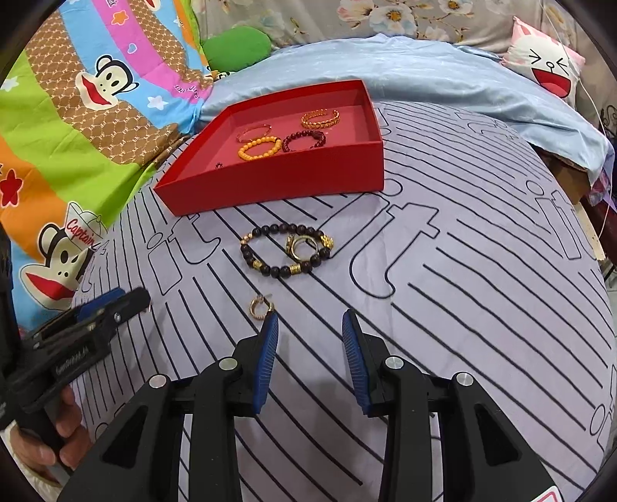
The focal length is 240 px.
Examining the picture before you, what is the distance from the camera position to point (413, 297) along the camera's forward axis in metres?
0.14

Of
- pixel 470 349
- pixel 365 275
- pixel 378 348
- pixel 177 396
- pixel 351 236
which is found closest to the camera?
pixel 177 396

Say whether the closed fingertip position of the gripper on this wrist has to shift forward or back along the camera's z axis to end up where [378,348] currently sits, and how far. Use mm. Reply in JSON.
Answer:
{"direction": "back", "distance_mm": 42}

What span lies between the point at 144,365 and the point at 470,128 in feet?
1.55

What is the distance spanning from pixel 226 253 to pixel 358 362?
0.508 feet

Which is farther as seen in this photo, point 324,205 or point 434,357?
point 324,205

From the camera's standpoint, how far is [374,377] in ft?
0.23

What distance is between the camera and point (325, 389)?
124 millimetres

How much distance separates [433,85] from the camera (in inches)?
13.07

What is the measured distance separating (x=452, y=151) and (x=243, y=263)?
9.94 inches

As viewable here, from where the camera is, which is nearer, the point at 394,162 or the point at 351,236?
the point at 351,236

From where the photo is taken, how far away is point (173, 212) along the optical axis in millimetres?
249

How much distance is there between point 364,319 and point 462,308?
0.215 ft

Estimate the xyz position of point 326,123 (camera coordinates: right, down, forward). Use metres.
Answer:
(0.024, -0.190, 0.296)

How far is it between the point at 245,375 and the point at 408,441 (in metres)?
0.06

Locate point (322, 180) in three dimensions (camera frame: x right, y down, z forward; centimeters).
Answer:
(1.1, -6.8, 19.8)

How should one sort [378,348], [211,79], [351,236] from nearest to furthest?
[378,348] → [351,236] → [211,79]

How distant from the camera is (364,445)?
99 millimetres

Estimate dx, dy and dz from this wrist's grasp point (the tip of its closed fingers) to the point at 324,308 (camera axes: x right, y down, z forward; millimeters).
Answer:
(8, -5, 24)

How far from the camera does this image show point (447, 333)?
123 mm

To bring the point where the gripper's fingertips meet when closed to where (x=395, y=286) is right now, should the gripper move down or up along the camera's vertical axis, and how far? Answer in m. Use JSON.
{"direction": "up", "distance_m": 0.019}

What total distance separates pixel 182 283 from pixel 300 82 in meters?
0.46

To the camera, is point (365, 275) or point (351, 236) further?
point (351, 236)

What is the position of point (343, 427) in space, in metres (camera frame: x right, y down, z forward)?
(0.018, 0.093, 0.108)

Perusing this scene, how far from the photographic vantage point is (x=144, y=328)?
17.7cm

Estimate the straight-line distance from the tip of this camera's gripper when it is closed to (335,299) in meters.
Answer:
0.03

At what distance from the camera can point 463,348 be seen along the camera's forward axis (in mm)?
114
